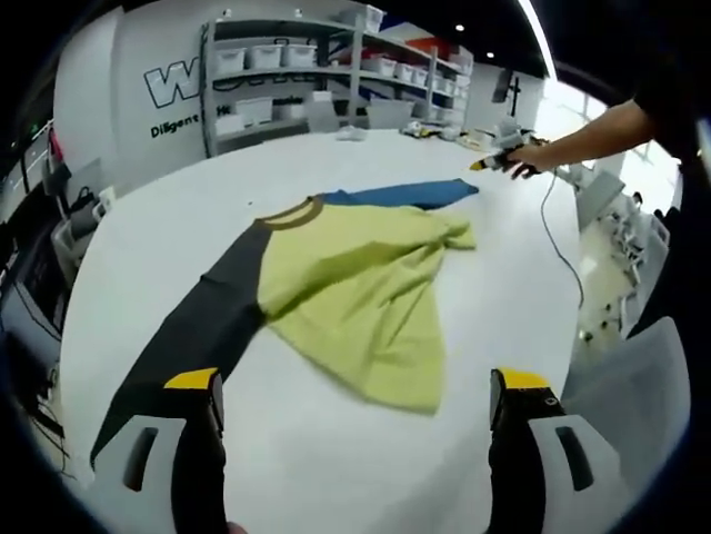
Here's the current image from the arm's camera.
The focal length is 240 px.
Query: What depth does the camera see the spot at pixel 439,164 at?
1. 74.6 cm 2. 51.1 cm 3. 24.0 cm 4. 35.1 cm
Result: 1.
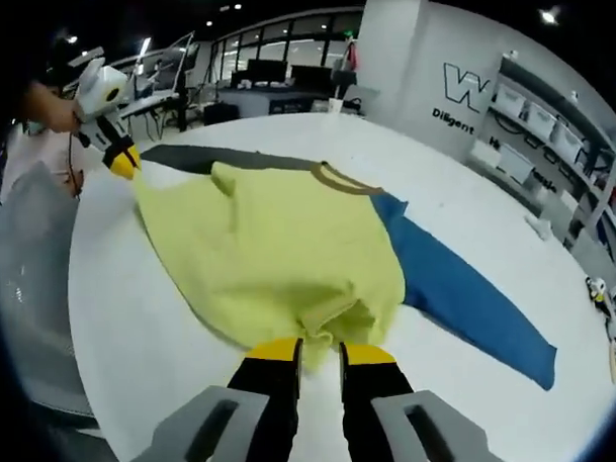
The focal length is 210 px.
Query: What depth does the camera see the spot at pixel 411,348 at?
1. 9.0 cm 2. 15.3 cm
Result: 2.
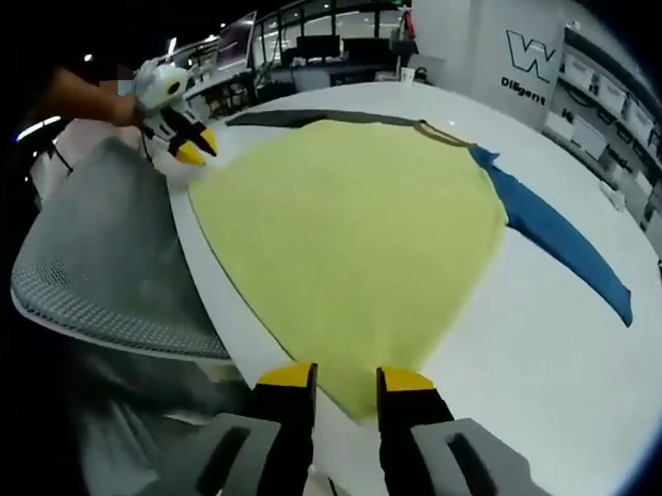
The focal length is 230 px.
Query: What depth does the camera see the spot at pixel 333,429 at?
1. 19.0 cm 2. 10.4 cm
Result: 2.
